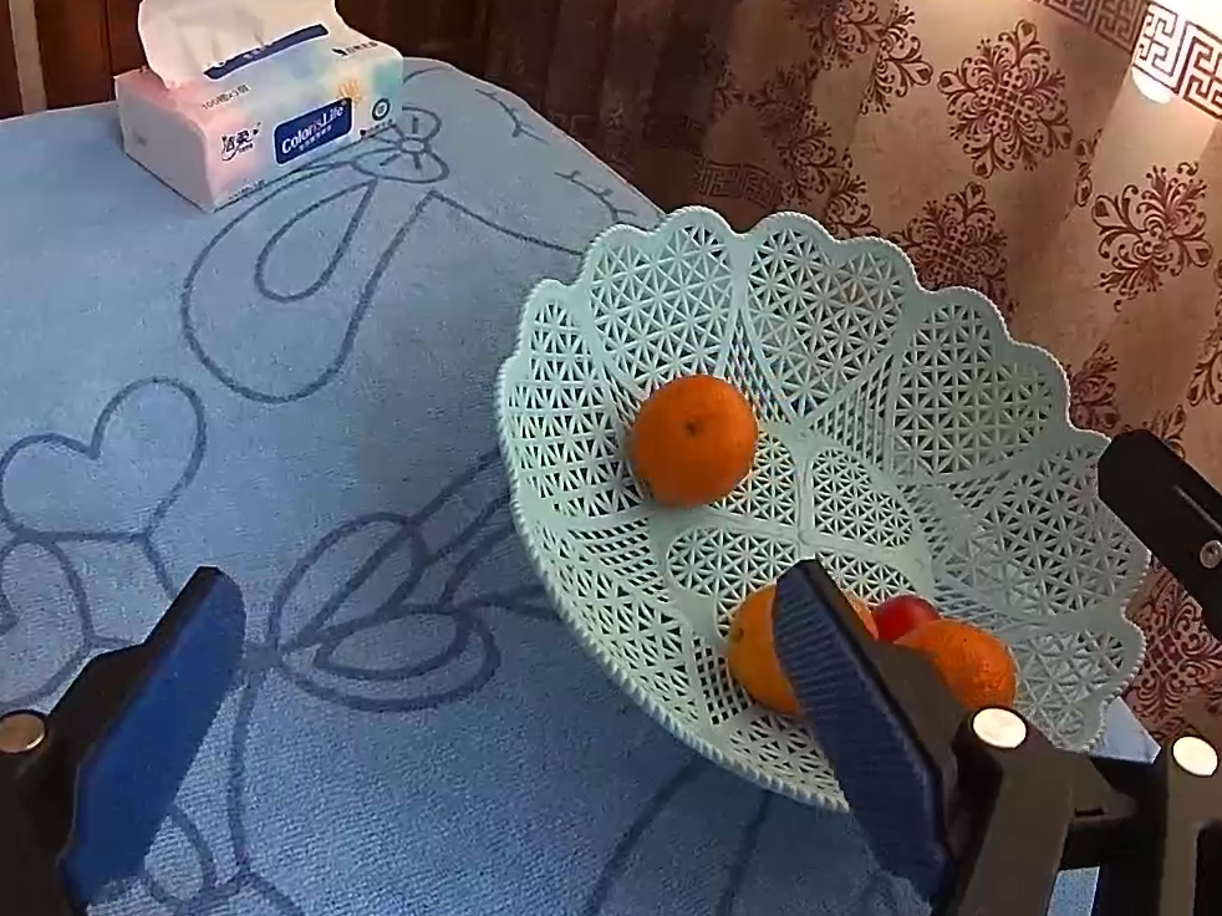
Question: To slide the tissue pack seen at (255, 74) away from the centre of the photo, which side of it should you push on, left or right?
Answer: right

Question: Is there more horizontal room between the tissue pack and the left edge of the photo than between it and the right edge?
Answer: no

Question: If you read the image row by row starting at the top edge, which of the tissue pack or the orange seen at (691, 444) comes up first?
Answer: the tissue pack

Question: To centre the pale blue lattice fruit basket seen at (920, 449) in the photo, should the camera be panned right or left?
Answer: right

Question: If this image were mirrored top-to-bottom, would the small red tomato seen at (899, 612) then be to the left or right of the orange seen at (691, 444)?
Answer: right

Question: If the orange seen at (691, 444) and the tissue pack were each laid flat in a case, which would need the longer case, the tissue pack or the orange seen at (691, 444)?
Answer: the tissue pack

